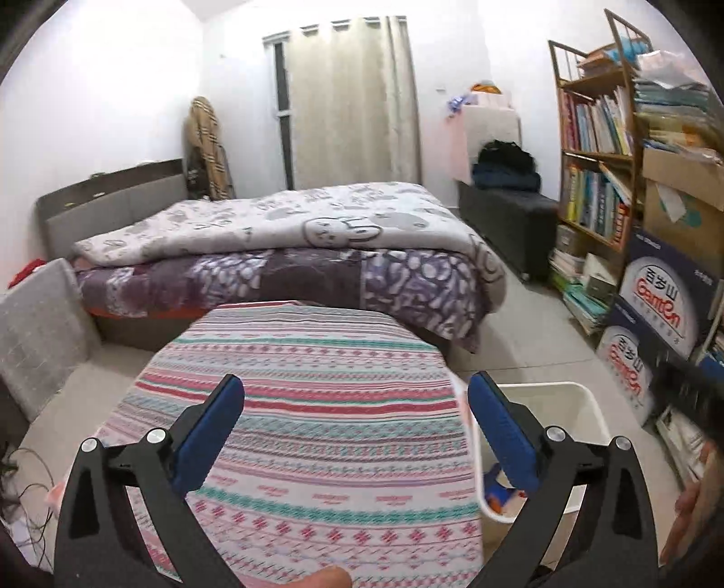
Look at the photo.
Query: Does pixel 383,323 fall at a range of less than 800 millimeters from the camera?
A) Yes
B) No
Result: A) Yes
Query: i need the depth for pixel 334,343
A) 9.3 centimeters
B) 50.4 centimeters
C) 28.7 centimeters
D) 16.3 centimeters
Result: B) 50.4 centimeters
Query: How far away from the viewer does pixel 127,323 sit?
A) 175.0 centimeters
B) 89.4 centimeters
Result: B) 89.4 centimeters
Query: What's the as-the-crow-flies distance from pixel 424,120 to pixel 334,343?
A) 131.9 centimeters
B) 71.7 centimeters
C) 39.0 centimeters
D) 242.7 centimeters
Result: D) 242.7 centimeters
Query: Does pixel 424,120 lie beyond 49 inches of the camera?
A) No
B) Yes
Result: B) Yes
